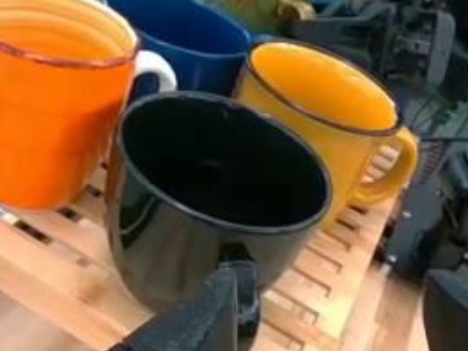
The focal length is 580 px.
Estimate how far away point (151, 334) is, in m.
0.08
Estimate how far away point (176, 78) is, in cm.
36.9
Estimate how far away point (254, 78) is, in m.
0.35
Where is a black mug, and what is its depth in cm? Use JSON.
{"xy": [215, 201], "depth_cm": 32.8}
